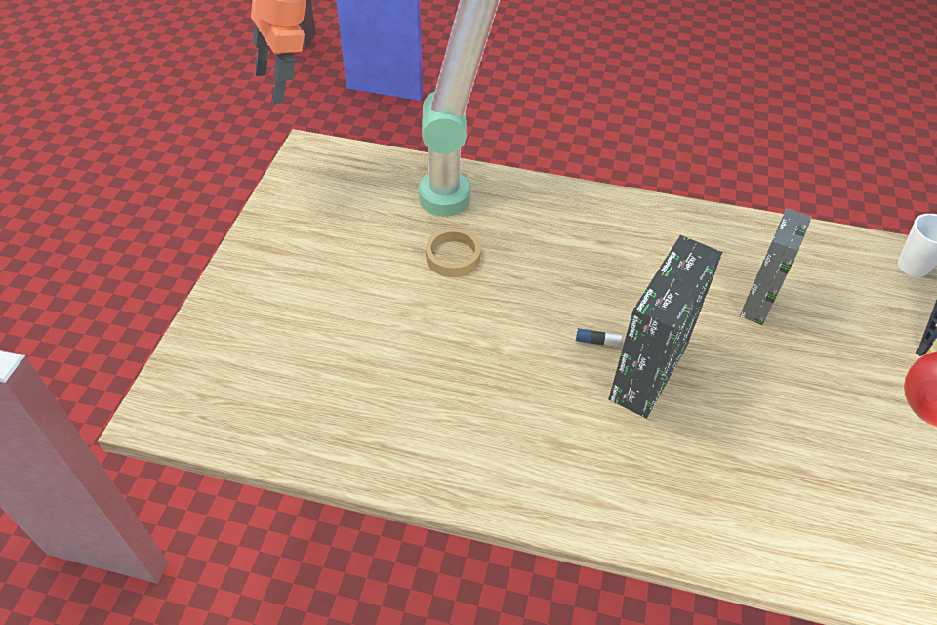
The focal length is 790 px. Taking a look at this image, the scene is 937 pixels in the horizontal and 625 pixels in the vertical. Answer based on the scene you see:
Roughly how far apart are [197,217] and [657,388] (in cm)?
208.5

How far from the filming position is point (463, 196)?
1420 mm

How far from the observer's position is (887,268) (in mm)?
1373

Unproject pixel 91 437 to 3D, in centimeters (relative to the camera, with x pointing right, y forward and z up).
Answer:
(-104.2, 219.0, -34.6)

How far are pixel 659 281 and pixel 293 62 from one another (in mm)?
625

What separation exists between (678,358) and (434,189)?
0.52 m

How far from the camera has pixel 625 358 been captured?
1.10 meters

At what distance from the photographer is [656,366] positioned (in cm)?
107.7

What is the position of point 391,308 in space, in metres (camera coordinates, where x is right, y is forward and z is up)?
(-0.125, 1.296, 0.007)

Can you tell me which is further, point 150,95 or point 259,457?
point 150,95

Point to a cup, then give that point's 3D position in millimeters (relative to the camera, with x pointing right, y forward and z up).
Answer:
(919, 247), at (747, 1312, 107)

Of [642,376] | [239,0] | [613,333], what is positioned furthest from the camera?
[239,0]

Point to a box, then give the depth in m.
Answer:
(775,266), 1.190 m

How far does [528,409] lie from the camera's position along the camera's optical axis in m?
1.18

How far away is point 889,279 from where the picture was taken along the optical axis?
135.5 cm

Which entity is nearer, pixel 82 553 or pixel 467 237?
pixel 467 237

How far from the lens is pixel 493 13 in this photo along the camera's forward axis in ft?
3.81

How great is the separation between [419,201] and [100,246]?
165.9 centimetres

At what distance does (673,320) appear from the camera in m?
1.01
